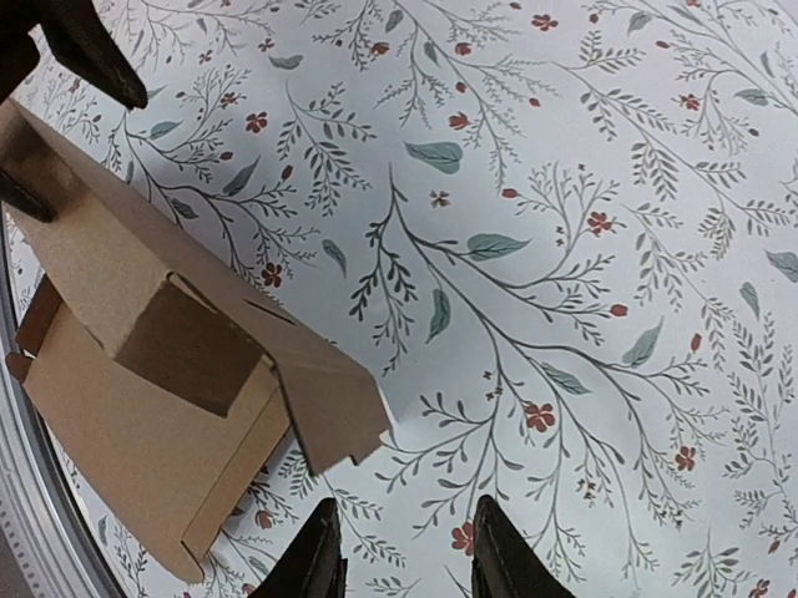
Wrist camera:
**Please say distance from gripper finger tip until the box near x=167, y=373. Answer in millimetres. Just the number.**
77

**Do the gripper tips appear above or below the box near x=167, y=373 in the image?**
below

